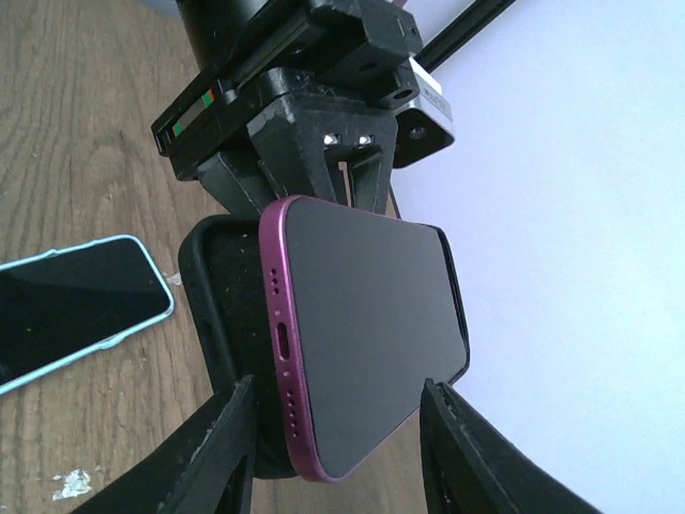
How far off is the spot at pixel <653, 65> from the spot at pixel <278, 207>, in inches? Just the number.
23
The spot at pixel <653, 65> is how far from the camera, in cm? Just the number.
49
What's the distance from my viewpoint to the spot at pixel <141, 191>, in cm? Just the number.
38
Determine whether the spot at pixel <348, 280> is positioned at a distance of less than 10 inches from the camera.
yes
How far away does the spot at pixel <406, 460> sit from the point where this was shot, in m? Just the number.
0.46
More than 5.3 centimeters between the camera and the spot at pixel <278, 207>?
yes
